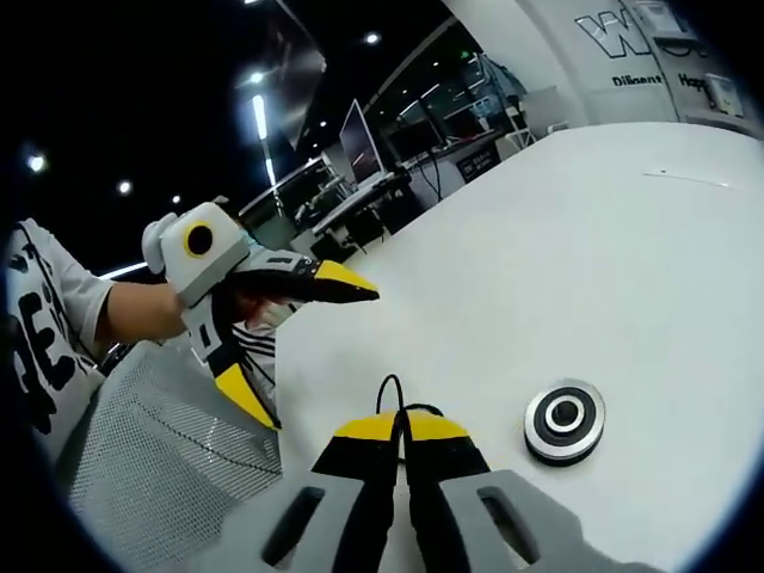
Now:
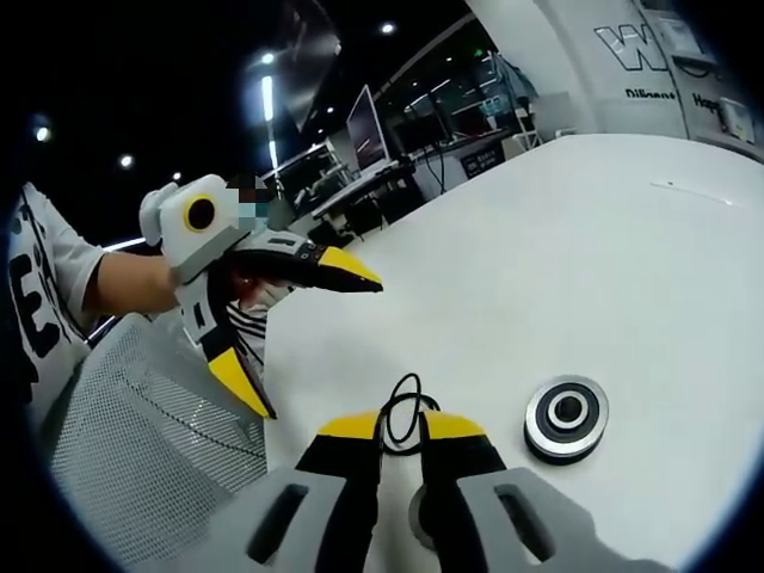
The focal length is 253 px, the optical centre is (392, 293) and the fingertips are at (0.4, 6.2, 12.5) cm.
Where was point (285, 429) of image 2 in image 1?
[297, 439]
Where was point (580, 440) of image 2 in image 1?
[577, 443]
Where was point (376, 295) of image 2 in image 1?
[374, 304]
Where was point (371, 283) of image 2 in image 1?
[367, 292]
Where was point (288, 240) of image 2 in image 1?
[285, 258]
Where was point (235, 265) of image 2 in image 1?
[238, 287]
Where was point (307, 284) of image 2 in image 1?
[307, 299]
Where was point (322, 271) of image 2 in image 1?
[319, 284]
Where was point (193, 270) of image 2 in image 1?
[197, 294]
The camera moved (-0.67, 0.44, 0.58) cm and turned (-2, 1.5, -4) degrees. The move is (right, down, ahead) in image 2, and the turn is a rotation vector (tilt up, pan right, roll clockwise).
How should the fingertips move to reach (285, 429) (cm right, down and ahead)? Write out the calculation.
In image 1: (297, 439)
Lens distortion: too large to triangulate
Depth ≈ 18.0 cm
Right of the camera ≈ -9.1 cm
Down from the camera ≈ 11.6 cm
Offset = (right, down, depth) − fingertips = (-9.1, 11.6, 18.0) − (0.4, 6.2, 12.5) = (-9.5, 5.4, 5.5) cm
Between the fingers? no
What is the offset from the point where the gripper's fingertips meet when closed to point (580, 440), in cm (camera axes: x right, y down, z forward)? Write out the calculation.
In image 1: (577, 443)
Lens distortion: too large to triangulate
Depth ≈ 6.9 cm
Right of the camera ≈ 7.8 cm
Down from the camera ≈ 6.1 cm
Offset = (right, down, depth) − fingertips = (7.8, 6.1, 6.9) − (0.4, 6.2, 12.5) = (7.4, -0.1, -5.6) cm
Between the fingers? no
